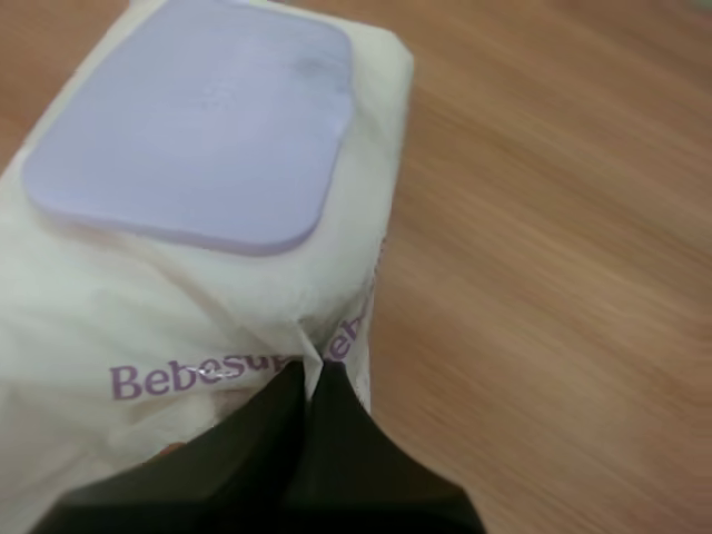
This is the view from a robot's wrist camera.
1. Okay, how far behind point <481, 475> does point <483, 124> sit in centimeters? Number only.
11.5
2. distance from camera to the wet wipes pack at <168, 317> in centimeters? Number only.
10.3
3. Of point <553, 197> and point <383, 477>, which lies nearer to the camera?
point <383, 477>
4. Estimate how far the wet wipes pack at <168, 317> lies from point <563, 108> in the physical scene. I need it in centimeters. Number only.
31.6
5. Point <693, 405> is how far from the camera in centimeters? Number only.
20.9
6. From the camera, how far is point <488, 246> in centimeters? Number only.
23.0
